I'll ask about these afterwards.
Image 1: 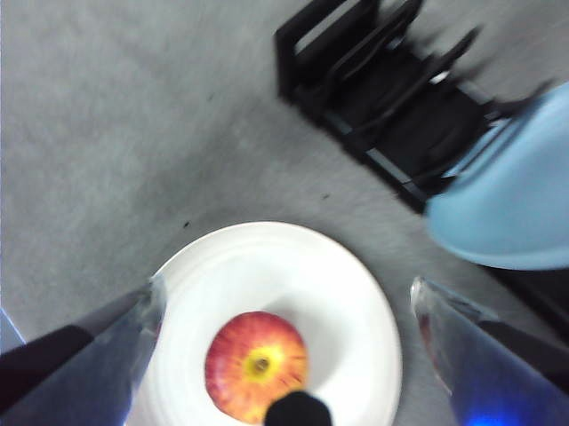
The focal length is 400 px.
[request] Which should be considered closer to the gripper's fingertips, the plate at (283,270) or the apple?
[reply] the apple
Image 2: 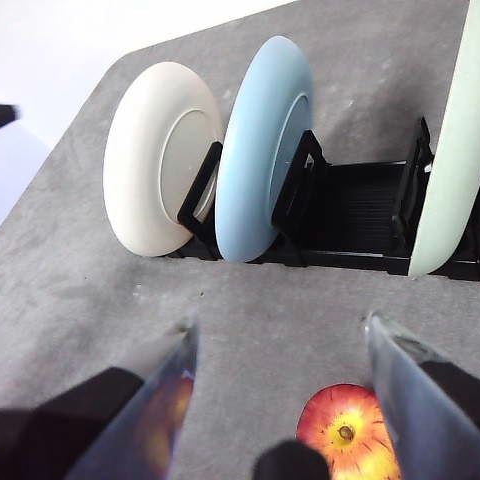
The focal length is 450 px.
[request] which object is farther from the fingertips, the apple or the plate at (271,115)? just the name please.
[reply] the plate
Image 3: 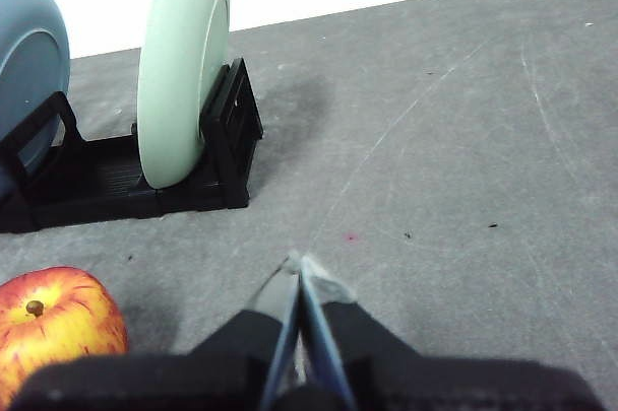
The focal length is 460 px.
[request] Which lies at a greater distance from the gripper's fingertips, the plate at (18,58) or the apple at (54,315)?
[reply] the plate
